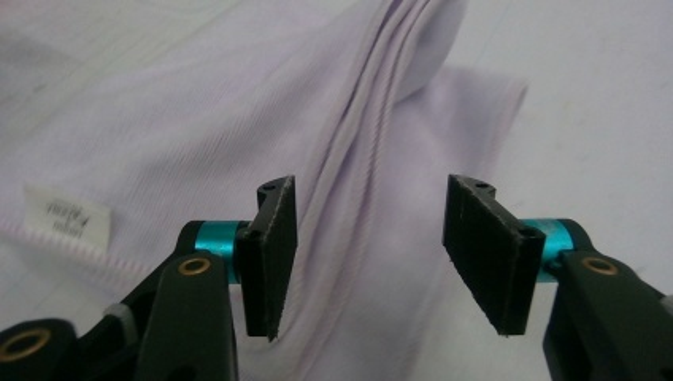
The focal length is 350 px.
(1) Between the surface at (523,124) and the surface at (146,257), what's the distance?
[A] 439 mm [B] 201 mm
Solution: B
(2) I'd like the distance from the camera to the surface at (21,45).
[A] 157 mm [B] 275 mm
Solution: B
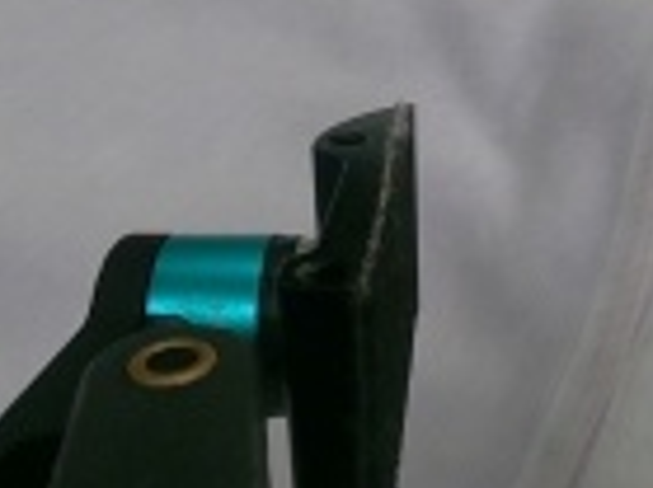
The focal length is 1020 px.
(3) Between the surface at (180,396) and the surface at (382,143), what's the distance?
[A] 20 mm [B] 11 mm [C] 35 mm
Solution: C
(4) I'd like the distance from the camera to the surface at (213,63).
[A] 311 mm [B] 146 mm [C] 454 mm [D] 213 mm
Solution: D
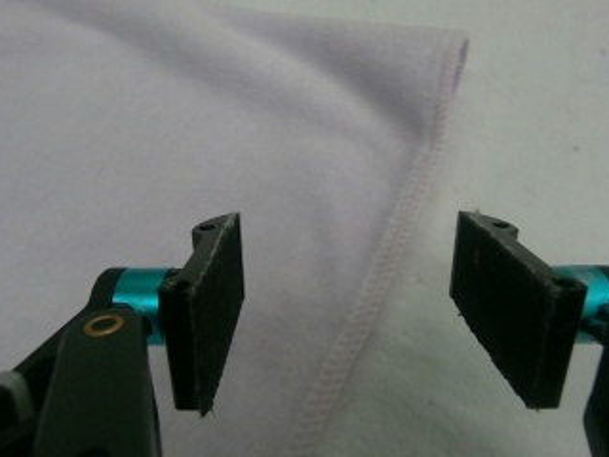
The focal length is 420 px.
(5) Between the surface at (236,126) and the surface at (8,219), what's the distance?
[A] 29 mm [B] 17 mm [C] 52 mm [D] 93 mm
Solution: D
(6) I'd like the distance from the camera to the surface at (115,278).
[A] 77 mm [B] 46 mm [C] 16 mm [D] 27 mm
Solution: A
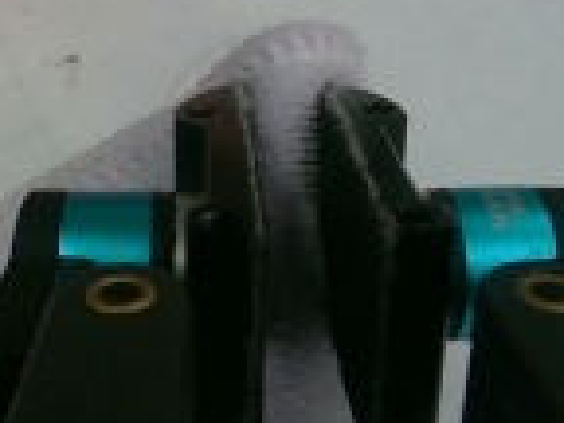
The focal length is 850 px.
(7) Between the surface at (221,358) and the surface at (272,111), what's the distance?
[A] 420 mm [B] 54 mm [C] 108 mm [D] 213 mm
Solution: B
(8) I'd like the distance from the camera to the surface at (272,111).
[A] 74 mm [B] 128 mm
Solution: B
